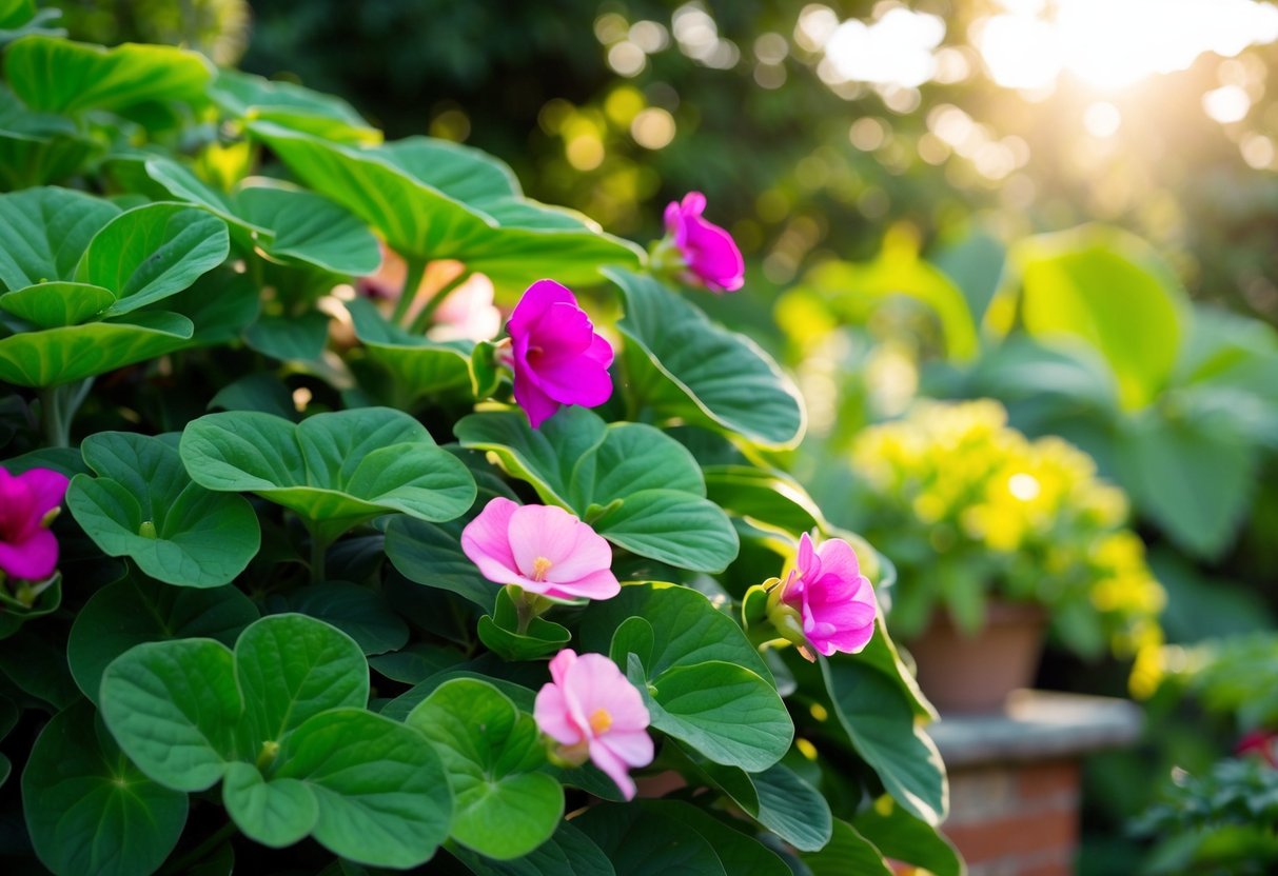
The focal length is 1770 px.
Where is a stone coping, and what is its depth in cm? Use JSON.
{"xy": [1037, 728], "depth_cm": 252.2}
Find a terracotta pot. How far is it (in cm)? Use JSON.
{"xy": [980, 658], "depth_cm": 265.1}
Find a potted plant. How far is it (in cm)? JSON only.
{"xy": [998, 551], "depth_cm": 259.9}
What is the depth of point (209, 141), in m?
1.84
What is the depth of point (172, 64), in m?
1.67
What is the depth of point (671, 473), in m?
1.53
